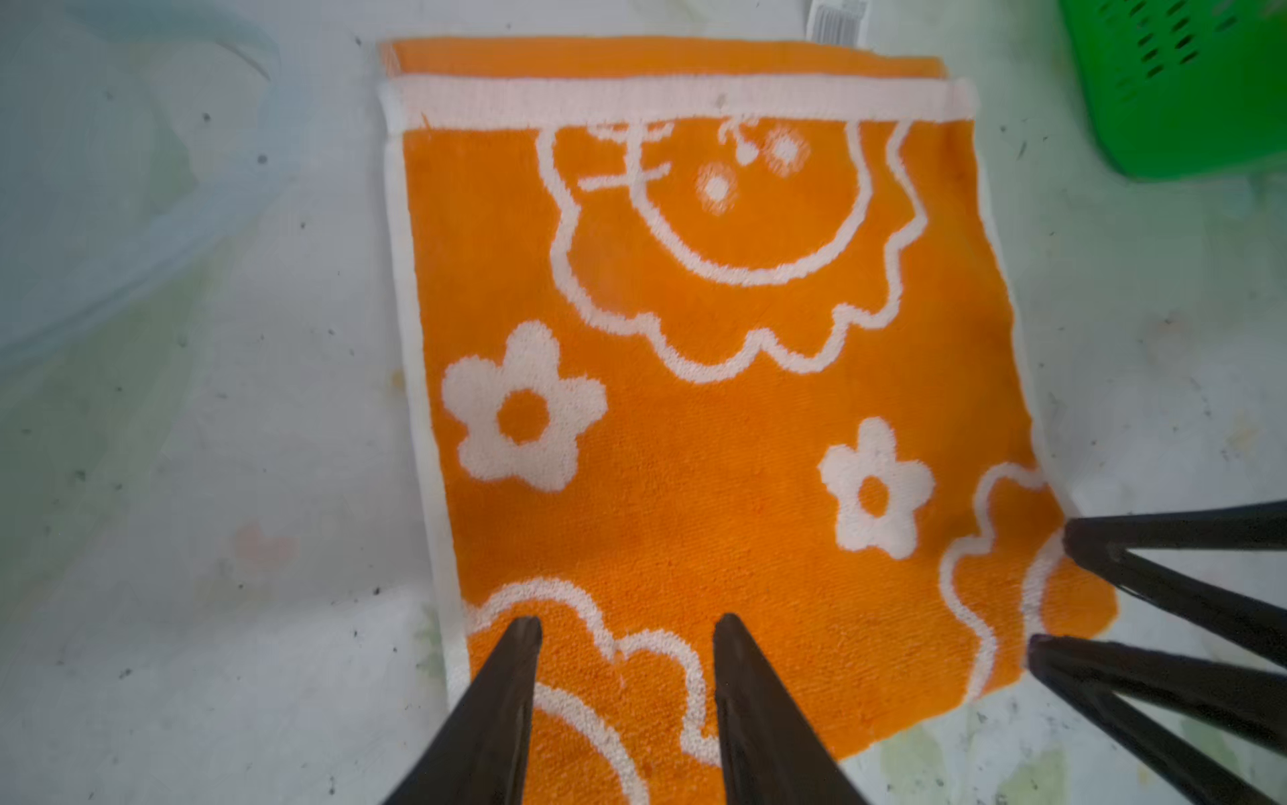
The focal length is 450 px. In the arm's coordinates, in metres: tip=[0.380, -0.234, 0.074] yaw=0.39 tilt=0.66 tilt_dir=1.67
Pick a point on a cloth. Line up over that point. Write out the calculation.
Cloth: pixel (721, 417)
Going straight down, the gripper lands at: (585, 583)
Offset right in the image ≈ 0.049 m
Offset up in the image ≈ 0.051 m
Image right, in the arm's axes = (cos(yaw), sin(yaw)) = (cos(0.39), sin(0.39)) = (0.925, 0.380)
Image up, in the arm's axes = (-sin(yaw), cos(yaw)) = (-0.380, 0.925)
Move = offset right · image right + offset up · image up = 0.049 · (0.925, 0.380) + 0.051 · (-0.380, 0.925) = (0.026, 0.066) m
New position = tip + move = (0.380, -0.234) + (0.026, 0.066) = (0.406, -0.168) m
Distance to move = √(0.026² + 0.066²) = 0.071 m
Lined up before the move (within 0.02 m)? 0.071 ≥ 0.02, so no
